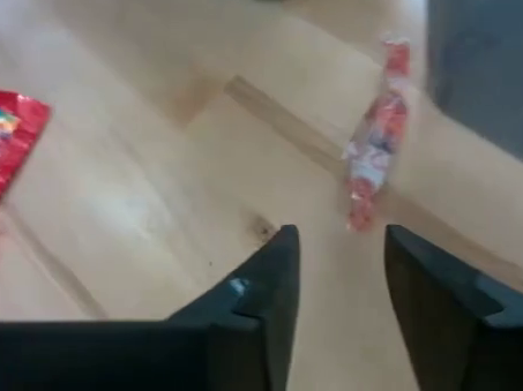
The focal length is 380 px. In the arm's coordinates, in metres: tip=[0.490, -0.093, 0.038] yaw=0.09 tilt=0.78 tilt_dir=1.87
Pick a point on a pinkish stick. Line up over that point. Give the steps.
Pinkish stick: at (370, 149)
Going straight down, the gripper lands at: (363, 268)
Gap right in the picture ≈ 0.005 m
Gap up in the picture ≈ 0.050 m
Picture right, in the arm's axes = (cos(yaw), sin(yaw)) = (cos(0.09), sin(0.09)) = (0.996, 0.090)
Picture up, in the arm's axes = (-sin(yaw), cos(yaw)) = (-0.090, 0.996)
Move = gap right * picture right + gap up * picture up = 0.005 * (0.996, 0.090) + 0.050 * (-0.090, 0.996) = (0.000, 0.050) m
Target = tip + move = (0.490, -0.093) + (0.000, 0.050) = (0.490, -0.043) m
Length of the move = sqrt(0.000^2 + 0.050^2) = 0.050 m
Lined up to begin with (within 0.02 m)? 0.050 >= 0.02, so no
